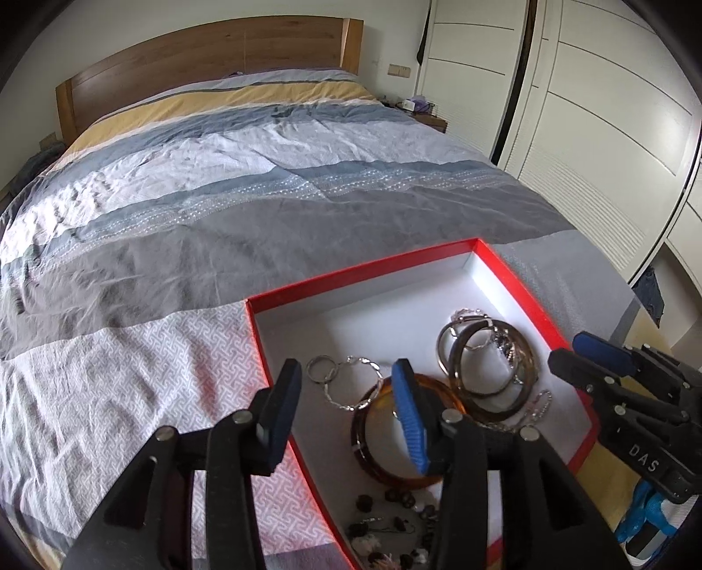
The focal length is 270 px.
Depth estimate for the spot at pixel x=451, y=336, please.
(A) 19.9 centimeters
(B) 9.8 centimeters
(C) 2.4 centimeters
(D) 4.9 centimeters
(A) 19.9 centimeters
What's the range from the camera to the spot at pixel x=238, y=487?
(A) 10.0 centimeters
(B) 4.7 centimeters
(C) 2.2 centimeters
(B) 4.7 centimeters
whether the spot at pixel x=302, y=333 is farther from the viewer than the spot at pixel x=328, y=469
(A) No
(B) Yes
(B) Yes
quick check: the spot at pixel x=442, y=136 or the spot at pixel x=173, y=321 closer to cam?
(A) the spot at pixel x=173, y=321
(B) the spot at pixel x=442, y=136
(A) the spot at pixel x=173, y=321
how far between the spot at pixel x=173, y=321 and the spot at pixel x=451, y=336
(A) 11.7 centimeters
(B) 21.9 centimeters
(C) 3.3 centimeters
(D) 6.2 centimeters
(B) 21.9 centimeters
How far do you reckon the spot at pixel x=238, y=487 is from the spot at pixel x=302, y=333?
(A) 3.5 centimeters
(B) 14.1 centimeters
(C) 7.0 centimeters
(B) 14.1 centimeters
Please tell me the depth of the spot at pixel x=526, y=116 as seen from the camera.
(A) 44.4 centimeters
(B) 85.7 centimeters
(B) 85.7 centimeters
